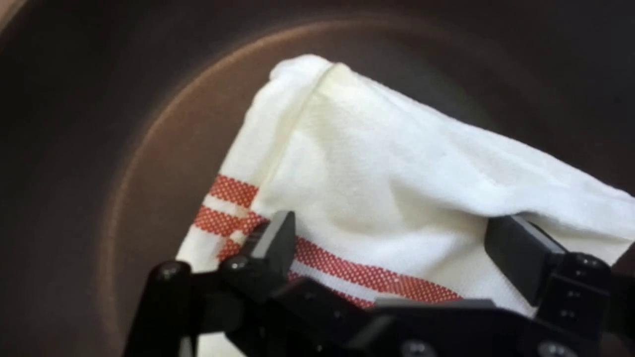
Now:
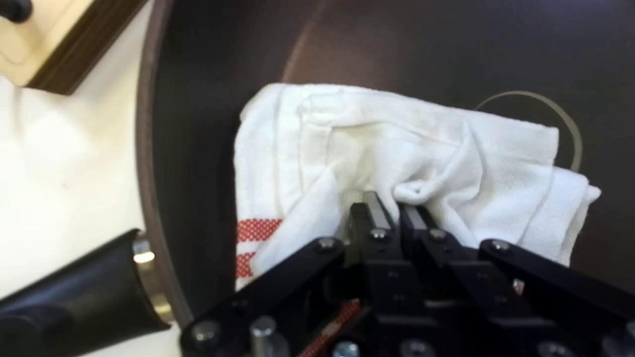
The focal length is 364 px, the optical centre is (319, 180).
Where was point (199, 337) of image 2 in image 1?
on the gripper
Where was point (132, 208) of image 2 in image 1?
out of view
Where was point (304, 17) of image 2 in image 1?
[174, 88]
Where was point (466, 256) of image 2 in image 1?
on the gripper
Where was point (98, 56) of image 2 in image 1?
out of view
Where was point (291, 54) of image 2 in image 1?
[152, 122]
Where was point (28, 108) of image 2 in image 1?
out of view
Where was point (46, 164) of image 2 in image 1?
out of view
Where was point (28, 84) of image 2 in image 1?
out of view
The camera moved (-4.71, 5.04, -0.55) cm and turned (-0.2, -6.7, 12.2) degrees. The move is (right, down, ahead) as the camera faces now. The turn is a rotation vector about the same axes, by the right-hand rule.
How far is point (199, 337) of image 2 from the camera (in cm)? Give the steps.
In image 1: it moves with the camera, so can't triangulate
Estimated depth ≈ 8.1 cm
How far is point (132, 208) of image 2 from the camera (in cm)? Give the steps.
In image 1: out of view, so can't triangulate
Estimated depth ≈ 19.6 cm
